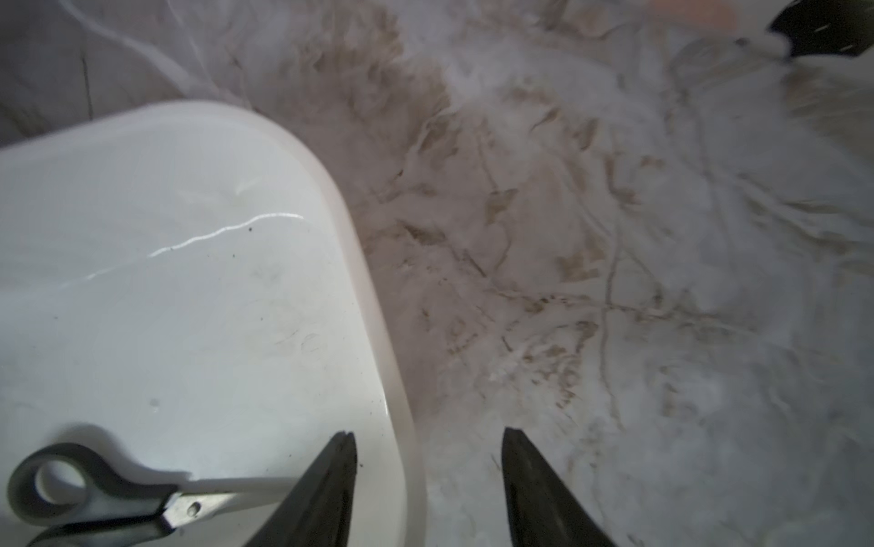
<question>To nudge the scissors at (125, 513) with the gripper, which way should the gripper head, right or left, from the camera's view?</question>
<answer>left</answer>
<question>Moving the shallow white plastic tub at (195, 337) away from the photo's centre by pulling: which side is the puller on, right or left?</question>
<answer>left</answer>
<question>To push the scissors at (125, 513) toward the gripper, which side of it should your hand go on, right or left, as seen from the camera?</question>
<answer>left</answer>
